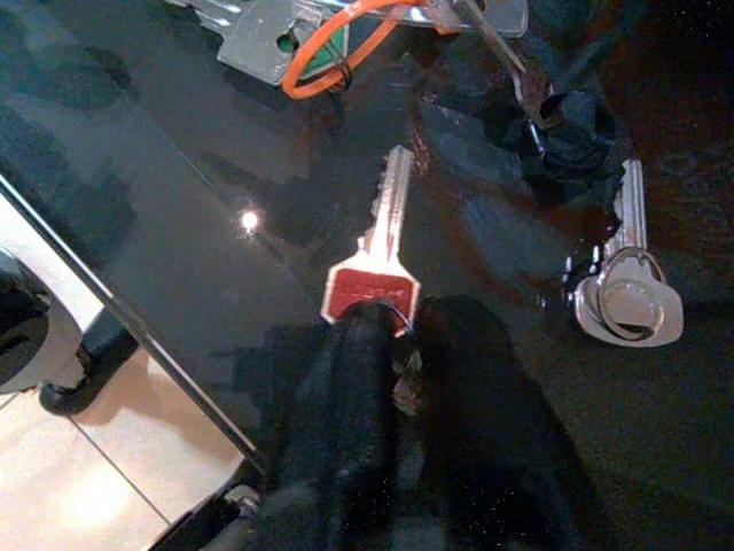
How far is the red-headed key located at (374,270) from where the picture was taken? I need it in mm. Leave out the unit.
106

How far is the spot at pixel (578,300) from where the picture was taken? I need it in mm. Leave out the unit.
117

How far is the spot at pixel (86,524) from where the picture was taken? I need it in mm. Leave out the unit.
640

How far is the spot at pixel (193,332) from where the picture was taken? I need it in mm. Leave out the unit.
113

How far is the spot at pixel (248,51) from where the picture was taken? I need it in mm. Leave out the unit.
110

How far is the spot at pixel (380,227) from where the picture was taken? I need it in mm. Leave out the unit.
108

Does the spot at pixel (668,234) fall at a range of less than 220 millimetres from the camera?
yes

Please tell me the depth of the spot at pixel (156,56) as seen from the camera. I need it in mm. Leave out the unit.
122

